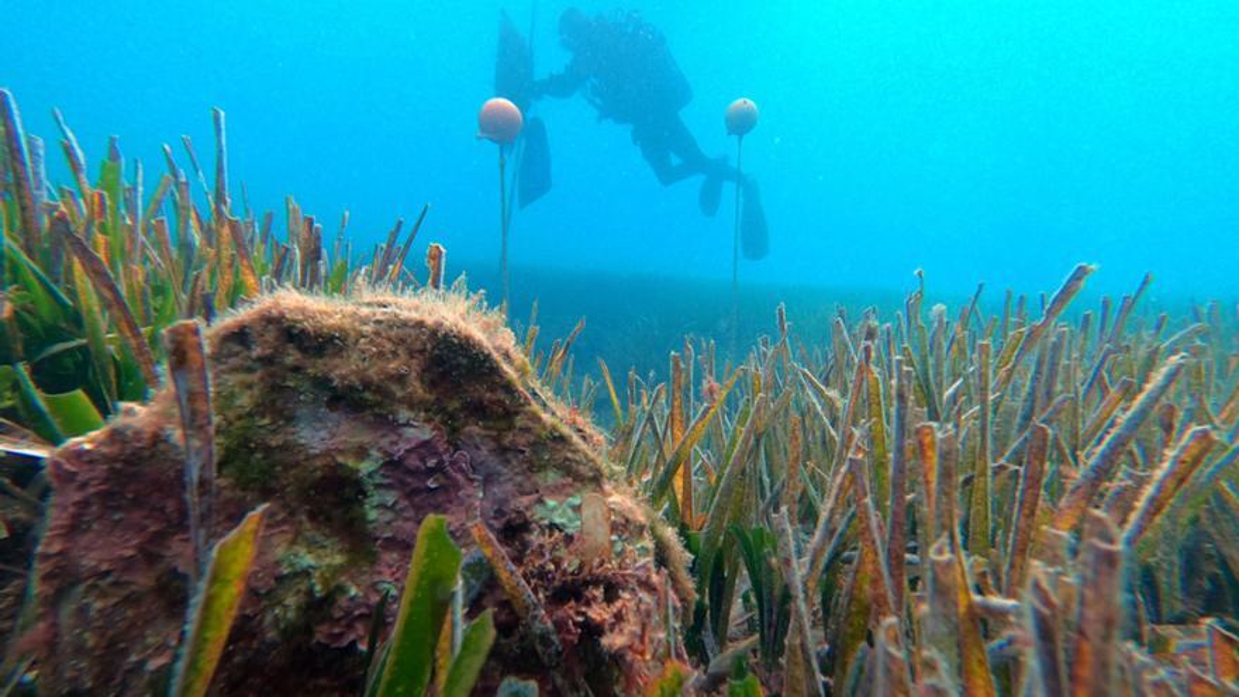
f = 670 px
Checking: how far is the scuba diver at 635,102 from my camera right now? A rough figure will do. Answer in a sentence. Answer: It's roughly 3.7 m from the lens.
